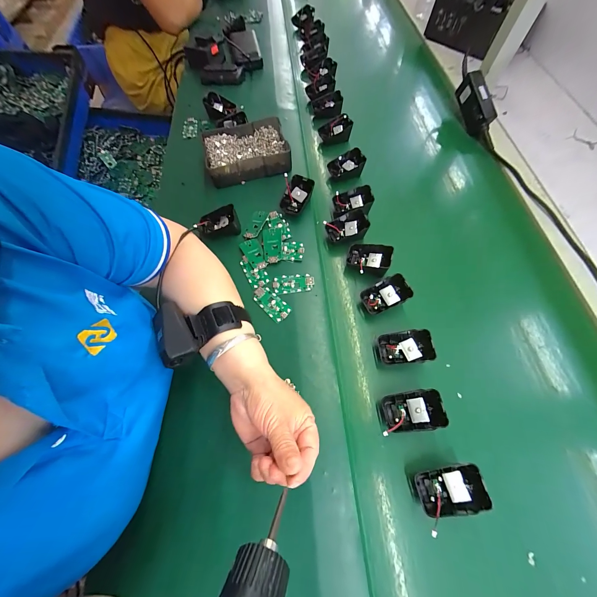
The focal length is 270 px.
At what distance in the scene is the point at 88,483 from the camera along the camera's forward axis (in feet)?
0.696

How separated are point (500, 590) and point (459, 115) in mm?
835

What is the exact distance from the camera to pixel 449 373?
370 mm

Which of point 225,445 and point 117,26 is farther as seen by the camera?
point 117,26

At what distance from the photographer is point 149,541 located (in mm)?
277

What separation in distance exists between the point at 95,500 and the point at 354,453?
0.854 feet

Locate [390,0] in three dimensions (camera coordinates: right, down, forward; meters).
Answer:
(0.317, -1.027, 0.914)

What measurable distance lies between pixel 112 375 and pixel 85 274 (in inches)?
3.59

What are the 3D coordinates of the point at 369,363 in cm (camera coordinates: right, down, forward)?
(10.2, 9.3, 38.0)

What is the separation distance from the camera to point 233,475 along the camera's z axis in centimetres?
32.4

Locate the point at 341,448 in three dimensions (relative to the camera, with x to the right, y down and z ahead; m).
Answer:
(0.053, 0.186, 0.328)

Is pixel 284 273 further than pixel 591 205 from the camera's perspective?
No

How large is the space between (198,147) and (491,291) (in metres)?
0.890

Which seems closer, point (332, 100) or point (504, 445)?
point (504, 445)

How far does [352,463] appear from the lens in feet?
1.060

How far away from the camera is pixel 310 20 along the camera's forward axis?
72.0 centimetres

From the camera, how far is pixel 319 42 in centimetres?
70.8

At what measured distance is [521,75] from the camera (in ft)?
2.081

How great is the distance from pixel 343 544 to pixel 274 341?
241mm

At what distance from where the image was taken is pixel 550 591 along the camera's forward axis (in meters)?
0.273

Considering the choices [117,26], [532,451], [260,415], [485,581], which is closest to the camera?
[260,415]

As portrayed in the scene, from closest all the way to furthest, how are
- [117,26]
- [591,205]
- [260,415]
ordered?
[260,415] → [591,205] → [117,26]

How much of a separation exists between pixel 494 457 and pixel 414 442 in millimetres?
95
